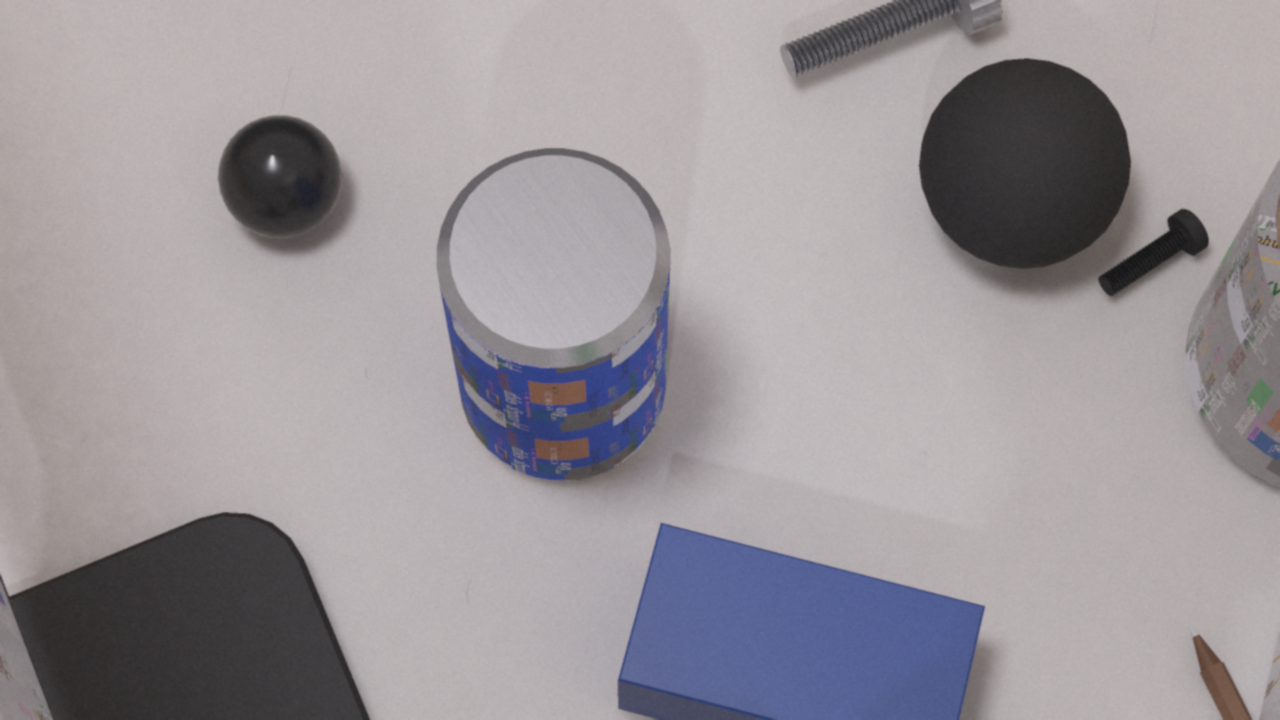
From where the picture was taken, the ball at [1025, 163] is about 853 mm away.
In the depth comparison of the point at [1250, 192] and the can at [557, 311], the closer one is the can at [557, 311].
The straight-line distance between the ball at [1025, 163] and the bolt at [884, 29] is 90 mm.
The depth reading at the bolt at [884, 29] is 918 mm.
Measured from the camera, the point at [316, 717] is 852 mm away.
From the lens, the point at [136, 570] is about 867 mm away.
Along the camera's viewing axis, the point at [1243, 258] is 809 mm out.
